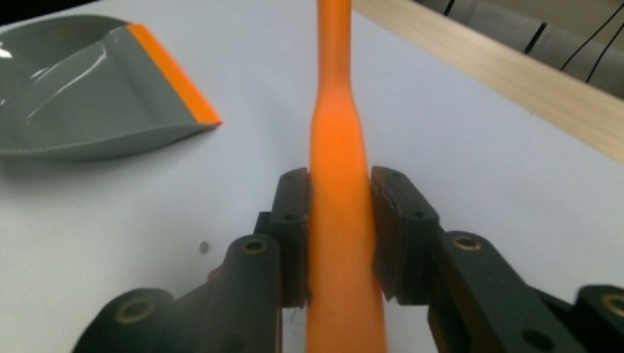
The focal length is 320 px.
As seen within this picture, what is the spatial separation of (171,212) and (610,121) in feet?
1.093

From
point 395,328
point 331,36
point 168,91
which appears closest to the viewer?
point 331,36

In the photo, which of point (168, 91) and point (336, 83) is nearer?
point (336, 83)

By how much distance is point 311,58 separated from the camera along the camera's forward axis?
0.917ft

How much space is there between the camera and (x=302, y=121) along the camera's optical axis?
23.1 cm

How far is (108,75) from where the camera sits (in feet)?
0.866

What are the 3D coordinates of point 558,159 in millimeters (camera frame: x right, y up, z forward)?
(160, 10, 205)

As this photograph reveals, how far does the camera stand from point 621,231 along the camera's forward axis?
174 millimetres

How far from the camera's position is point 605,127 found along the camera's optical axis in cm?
24.8

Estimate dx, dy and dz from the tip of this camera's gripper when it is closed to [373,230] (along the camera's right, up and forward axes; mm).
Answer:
(8, -8, -24)

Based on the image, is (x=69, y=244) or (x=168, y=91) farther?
(x=168, y=91)

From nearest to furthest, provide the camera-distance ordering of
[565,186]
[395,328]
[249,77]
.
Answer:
[395,328] → [565,186] → [249,77]

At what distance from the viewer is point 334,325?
0.070 meters

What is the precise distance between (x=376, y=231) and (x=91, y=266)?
158 millimetres

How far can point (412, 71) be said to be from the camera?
0.867 ft

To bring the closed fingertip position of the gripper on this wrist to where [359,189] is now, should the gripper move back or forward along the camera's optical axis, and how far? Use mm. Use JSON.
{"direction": "back", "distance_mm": 22}

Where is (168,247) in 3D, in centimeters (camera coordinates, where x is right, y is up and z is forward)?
(-7.8, -3.9, 17.3)

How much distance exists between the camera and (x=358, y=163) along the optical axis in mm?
93

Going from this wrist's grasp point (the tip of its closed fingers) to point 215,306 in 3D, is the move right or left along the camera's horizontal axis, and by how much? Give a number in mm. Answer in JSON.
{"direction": "left", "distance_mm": 25}

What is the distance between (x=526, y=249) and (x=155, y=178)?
0.718ft

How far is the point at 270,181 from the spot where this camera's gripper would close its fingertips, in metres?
0.093

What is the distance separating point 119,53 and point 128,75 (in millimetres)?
36

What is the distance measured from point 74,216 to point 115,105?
0.316 feet

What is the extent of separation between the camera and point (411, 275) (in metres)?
0.075

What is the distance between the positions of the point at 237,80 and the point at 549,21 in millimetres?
1238

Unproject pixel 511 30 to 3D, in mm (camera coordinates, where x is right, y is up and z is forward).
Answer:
(934, 681, 1482)
